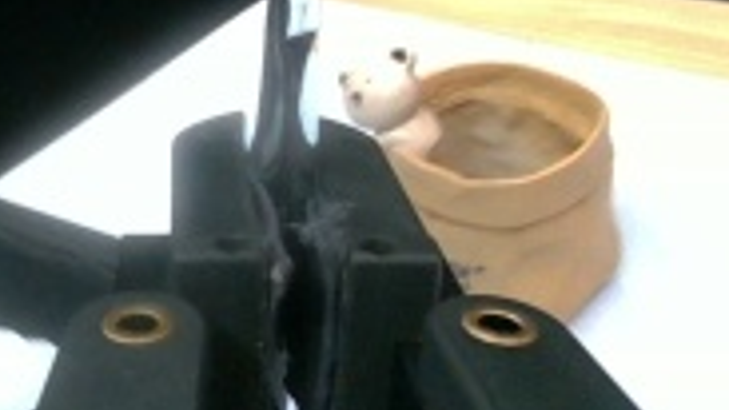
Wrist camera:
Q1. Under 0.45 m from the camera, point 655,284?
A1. yes

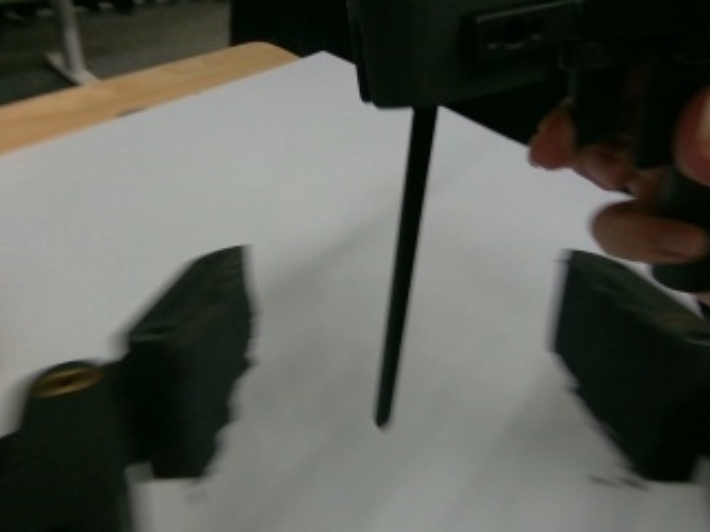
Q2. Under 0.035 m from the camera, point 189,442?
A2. no

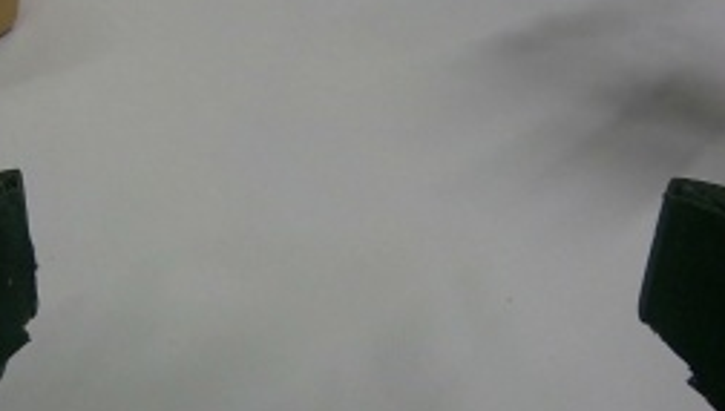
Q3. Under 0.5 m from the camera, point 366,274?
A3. yes

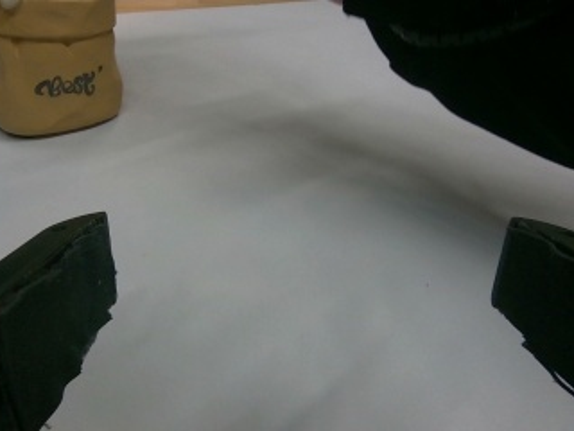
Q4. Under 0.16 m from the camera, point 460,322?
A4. no

